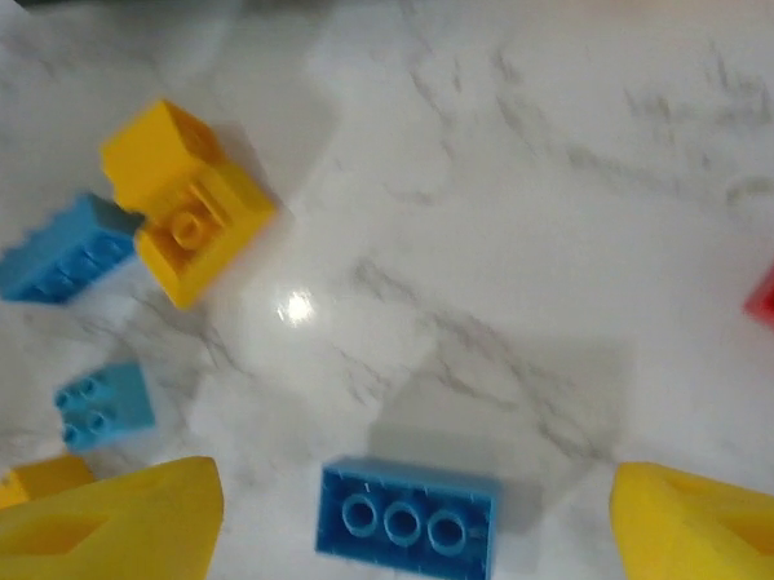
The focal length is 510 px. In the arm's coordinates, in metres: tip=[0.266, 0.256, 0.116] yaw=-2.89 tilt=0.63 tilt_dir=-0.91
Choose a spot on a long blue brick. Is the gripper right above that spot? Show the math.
Long blue brick: at (407, 521)
Spot straight below the gripper: (495, 423)
Offset right in the picture ≈ -0.029 m
Offset up in the picture ≈ -0.034 m
Picture right, in the arm's axes = (cos(yaw), sin(yaw)) = (cos(-2.89), sin(-2.89)) = (-0.969, -0.249)
Picture up, in the arm's axes = (-sin(yaw), cos(yaw)) = (0.249, -0.969)
Move = offset right × picture right + offset up × picture up = -0.029 × (-0.969, -0.249) + (-0.034) × (0.249, -0.969) = (0.020, 0.040) m
New position = tip + move = (0.266, 0.256) + (0.020, 0.040) = (0.286, 0.296) m
Distance to move = √(0.020² + 0.040²) = 0.045 m
Lined up (within 0.02 m)? 0.045 ≥ 0.02, so no
